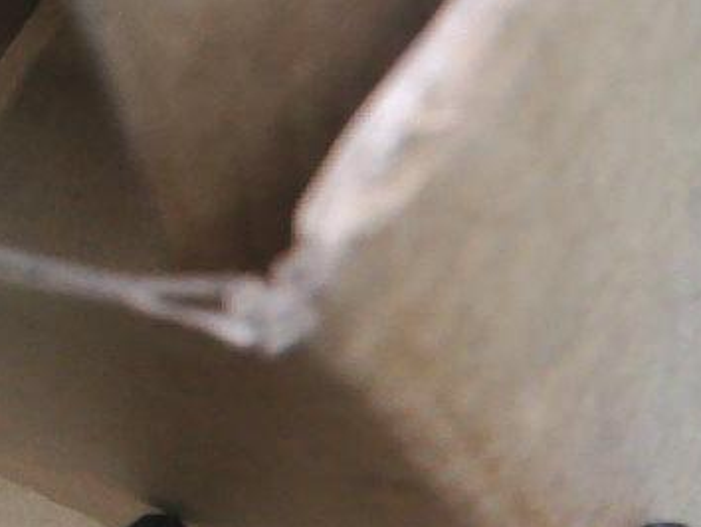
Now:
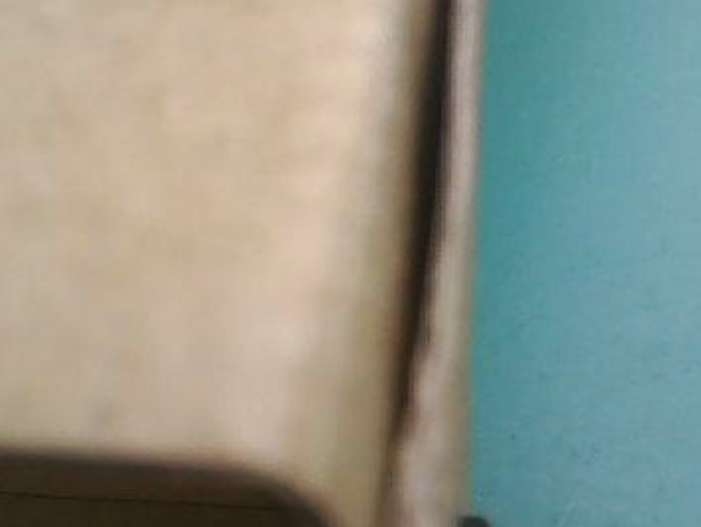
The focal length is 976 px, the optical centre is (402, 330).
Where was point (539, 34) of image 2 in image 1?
out of view
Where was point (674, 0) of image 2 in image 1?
out of view
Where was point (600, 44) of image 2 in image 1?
out of view
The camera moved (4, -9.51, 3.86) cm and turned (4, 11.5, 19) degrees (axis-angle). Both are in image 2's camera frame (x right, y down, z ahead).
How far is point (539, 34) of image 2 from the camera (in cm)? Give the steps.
Same point in image 1: out of view, so can't triangulate
Depth ≈ 32.8 cm
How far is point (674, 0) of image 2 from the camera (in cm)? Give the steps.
Same point in image 1: out of view, so can't triangulate
Depth ≈ 32.5 cm
